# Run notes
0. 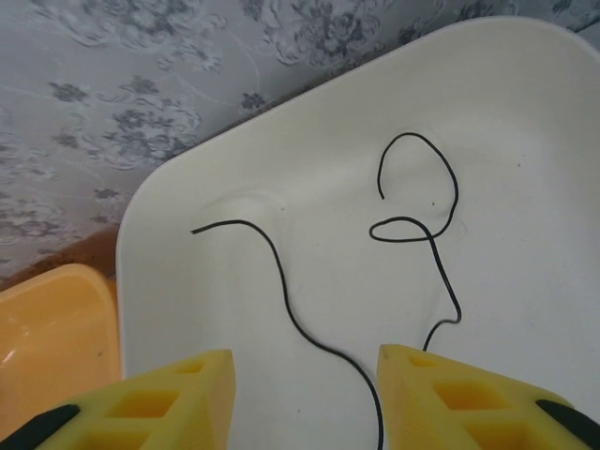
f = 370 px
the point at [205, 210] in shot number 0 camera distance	24 cm
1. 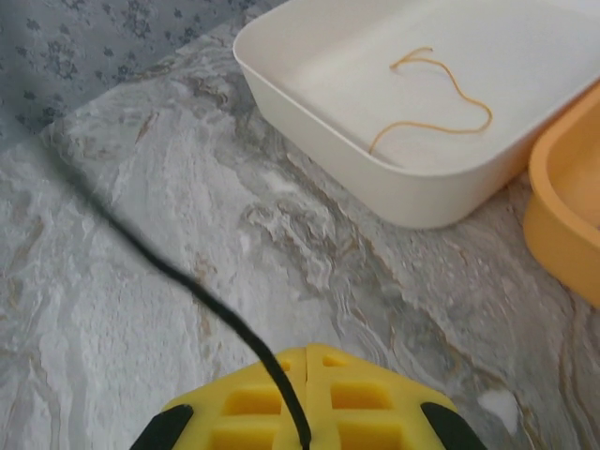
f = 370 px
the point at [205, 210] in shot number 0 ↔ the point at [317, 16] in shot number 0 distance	13 cm
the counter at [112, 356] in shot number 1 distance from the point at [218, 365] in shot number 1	8 cm
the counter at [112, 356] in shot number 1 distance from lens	26 cm
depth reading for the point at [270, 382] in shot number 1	7 cm
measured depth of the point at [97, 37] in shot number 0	14 cm
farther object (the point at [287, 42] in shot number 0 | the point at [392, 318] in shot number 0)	The point at [392, 318] in shot number 0
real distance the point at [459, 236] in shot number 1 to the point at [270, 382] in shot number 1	23 cm
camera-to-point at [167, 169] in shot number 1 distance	36 cm
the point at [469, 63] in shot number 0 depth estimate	17 cm
